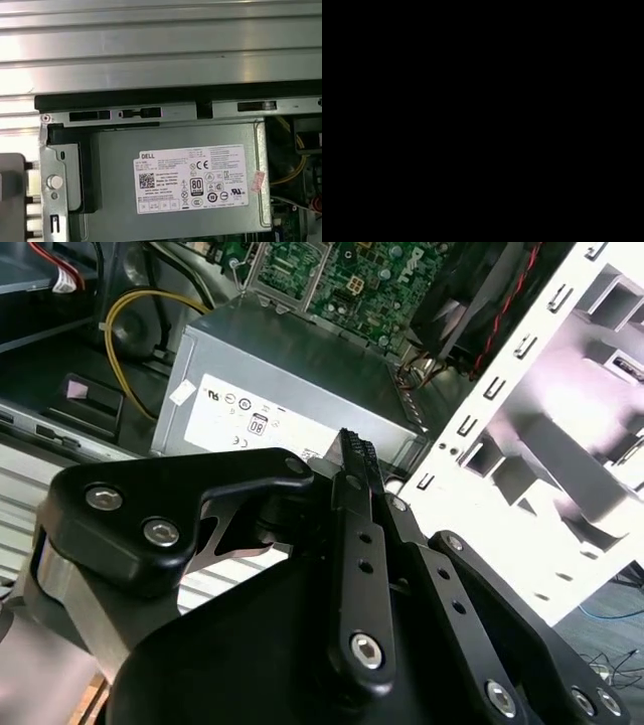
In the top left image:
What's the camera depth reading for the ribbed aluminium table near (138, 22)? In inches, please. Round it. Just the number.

16

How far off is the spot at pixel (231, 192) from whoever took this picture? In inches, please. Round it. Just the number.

9

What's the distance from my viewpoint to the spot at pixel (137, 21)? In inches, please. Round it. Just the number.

16

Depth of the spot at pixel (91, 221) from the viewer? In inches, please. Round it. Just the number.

8

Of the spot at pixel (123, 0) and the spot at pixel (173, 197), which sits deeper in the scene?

spot at pixel (123, 0)

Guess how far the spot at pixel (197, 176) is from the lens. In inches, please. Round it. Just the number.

9

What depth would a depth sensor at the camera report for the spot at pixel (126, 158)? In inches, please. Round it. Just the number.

9

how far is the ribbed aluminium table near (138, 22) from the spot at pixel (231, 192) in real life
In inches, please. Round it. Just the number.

10

